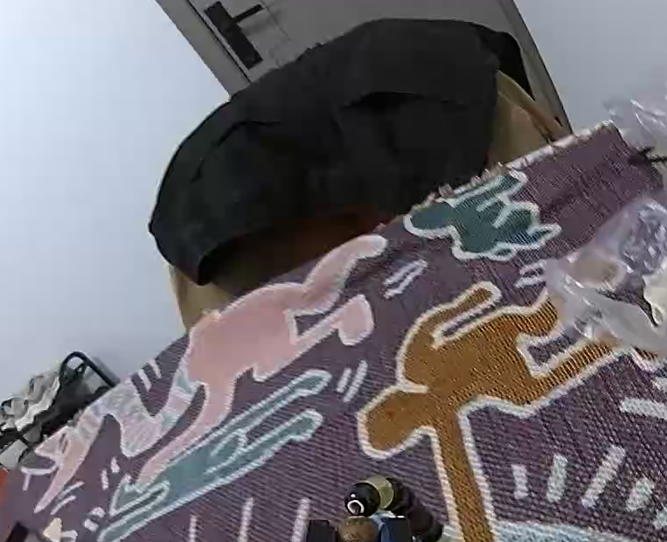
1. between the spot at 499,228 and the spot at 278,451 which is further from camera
It would be the spot at 499,228.
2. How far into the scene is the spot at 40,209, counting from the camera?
It's about 166.4 cm away.
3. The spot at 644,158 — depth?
35.3 cm.
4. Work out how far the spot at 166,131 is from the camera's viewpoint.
Somewhere near 161.6 cm.
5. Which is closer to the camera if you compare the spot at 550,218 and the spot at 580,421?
the spot at 580,421
